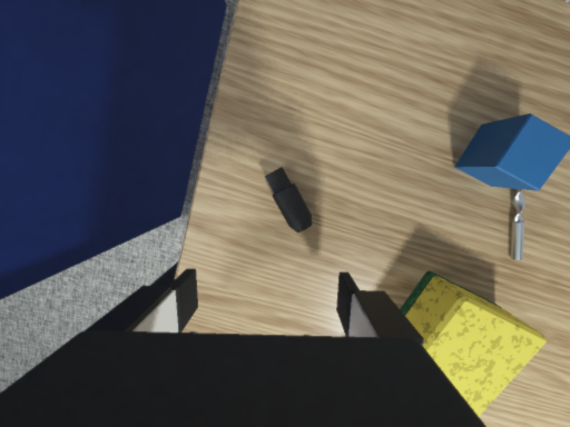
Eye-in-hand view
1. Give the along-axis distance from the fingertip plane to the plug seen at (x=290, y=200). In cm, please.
1.3 cm
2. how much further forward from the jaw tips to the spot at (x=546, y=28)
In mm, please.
20 mm
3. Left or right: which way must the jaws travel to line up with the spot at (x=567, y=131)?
right
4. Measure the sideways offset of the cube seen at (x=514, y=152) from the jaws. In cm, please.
right by 12.1 cm
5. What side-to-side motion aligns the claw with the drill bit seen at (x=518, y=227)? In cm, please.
right by 15.6 cm
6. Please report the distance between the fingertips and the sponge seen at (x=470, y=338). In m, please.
0.117 m
